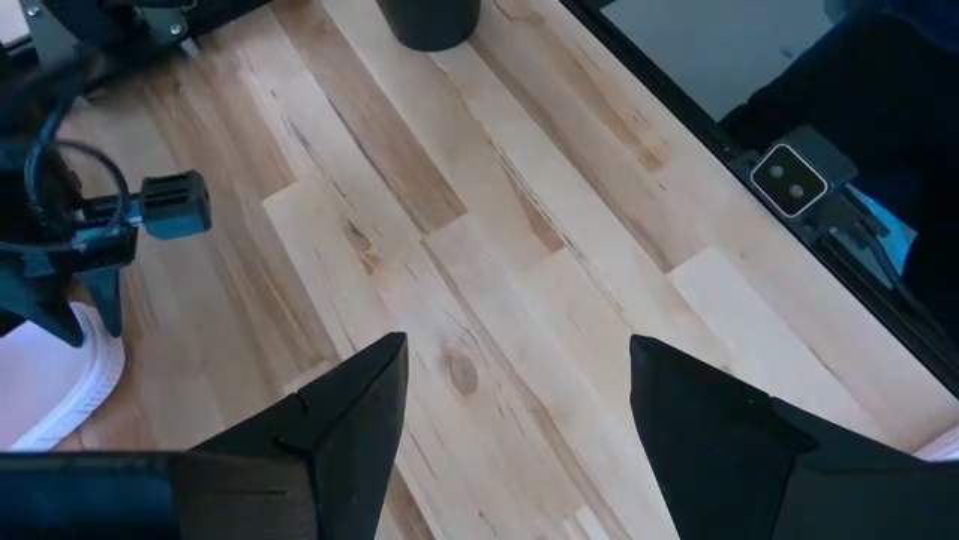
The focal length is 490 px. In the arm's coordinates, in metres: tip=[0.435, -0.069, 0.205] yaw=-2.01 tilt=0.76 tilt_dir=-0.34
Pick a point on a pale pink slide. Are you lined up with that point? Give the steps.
Pale pink slide: at (57, 377)
Spot straight below the gripper: (534, 441)
Offset right in the image ≈ -0.317 m
Offset up in the image ≈ 0.041 m
Image right, in the arm's axes = (cos(yaw), sin(yaw)) = (cos(-2.01), sin(-2.01)) = (-0.425, -0.905)
Image up, in the arm's axes = (-sin(yaw), cos(yaw)) = (0.905, -0.425)
Move = offset right · image right + offset up · image up = -0.317 · (-0.425, -0.905) + 0.041 · (0.905, -0.425) = (0.172, 0.269) m
Target = tip + move = (0.435, -0.069) + (0.172, 0.269) = (0.607, 0.200) m
Distance to move = √(0.172² + 0.269²) = 0.319 m
Lined up (within 0.02 m)? 0.319 ≥ 0.02, so no
